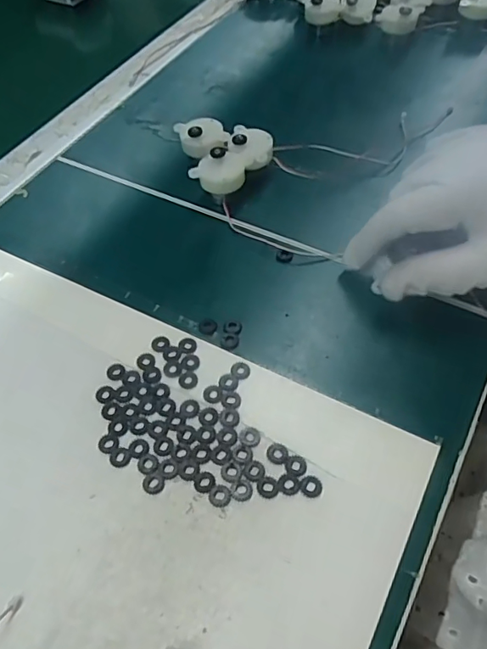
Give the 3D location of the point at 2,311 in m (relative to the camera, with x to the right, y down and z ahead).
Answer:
(-0.153, -0.008, 0.319)

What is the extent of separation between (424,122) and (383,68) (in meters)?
0.08

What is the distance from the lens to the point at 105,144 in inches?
16.48

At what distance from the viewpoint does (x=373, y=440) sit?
0.26 m

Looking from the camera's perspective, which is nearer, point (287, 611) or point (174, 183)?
point (287, 611)

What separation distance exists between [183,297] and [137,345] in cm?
4.6

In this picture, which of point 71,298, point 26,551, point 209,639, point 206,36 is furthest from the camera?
point 206,36

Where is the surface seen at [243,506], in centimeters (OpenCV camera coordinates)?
(0.0, 8.6, 24.2)

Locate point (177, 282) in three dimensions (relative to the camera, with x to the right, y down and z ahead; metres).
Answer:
(-0.043, -0.027, 0.333)

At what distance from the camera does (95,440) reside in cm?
26.4

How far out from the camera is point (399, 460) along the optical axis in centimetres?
25.6

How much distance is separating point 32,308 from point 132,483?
0.14 meters

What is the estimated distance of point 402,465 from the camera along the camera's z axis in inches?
9.99

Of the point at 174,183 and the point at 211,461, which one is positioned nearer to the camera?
the point at 211,461

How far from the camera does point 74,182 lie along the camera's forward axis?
395 mm

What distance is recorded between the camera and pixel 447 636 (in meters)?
0.32

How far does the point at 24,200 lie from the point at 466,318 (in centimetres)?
31.9

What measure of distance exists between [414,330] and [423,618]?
18.5 cm

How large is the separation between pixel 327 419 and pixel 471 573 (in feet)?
0.44

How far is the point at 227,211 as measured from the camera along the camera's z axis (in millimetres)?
365

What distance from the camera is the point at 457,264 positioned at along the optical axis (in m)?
0.28

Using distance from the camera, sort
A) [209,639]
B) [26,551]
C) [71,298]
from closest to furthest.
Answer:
1. [209,639]
2. [26,551]
3. [71,298]
